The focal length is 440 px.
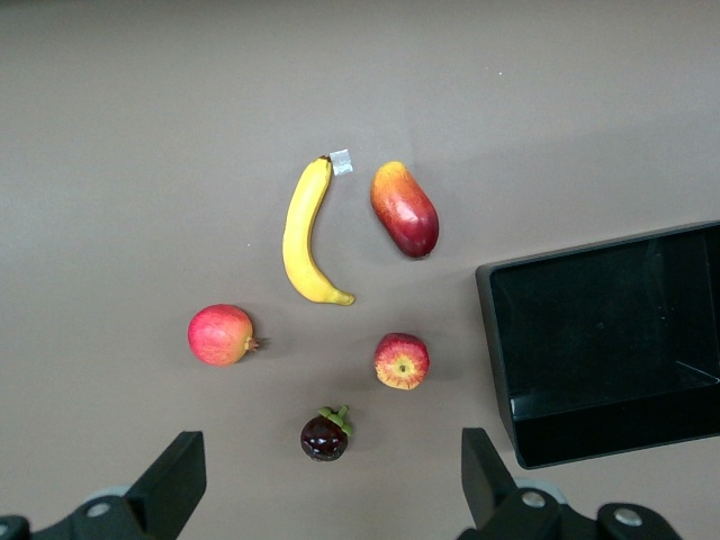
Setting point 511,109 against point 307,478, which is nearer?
point 511,109

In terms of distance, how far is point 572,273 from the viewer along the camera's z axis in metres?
0.568

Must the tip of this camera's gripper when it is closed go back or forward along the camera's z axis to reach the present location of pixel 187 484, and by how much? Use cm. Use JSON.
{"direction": "back", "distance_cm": 2.9}

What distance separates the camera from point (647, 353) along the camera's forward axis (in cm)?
57.8

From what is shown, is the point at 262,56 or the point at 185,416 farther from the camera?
the point at 185,416

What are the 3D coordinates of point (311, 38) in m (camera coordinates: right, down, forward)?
(-0.066, -0.296, 0.544)

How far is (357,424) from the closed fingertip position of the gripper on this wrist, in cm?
45.8

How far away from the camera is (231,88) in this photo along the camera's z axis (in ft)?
1.812

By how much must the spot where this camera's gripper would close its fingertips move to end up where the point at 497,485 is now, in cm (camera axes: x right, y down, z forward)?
(4.6, -0.7, -5.0)

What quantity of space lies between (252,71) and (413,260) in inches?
12.46

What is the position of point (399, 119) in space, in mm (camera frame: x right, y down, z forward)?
(46, -197, 553)

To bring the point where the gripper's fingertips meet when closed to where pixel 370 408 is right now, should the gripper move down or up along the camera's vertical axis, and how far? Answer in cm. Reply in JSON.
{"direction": "down", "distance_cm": 12.1}

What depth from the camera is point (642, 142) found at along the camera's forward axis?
0.549 m

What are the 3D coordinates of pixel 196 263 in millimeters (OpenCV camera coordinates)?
(-222, -15, 579)

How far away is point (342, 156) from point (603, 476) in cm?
56.2

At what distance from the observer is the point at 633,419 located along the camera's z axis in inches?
21.22

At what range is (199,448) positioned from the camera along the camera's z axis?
14.6 cm

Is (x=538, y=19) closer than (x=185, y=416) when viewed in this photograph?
Yes

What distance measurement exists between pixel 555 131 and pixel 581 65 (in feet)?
0.277

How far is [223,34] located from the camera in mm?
545

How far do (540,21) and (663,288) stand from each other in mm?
376

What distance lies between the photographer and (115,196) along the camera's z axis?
22.45 inches

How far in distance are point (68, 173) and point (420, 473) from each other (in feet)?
2.042

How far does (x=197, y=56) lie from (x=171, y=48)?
0.034m

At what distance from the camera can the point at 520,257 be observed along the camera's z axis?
0.569 meters
